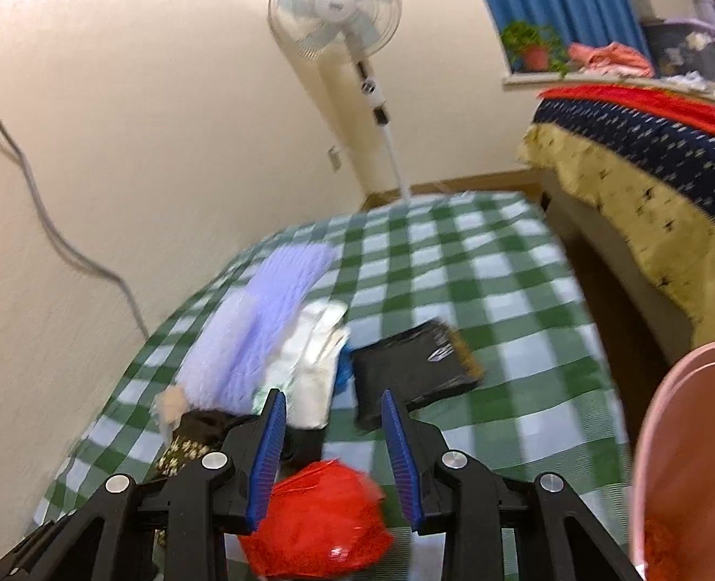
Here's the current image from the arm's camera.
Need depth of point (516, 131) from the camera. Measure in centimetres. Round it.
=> About 121 centimetres.
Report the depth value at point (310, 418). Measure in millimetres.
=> 185 millimetres, roughly.
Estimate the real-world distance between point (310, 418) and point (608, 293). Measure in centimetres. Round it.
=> Around 83 centimetres.
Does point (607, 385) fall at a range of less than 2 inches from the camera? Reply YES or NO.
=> NO.
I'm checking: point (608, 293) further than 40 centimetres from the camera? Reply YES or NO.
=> YES.
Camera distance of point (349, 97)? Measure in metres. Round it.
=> Depth: 1.26 metres.
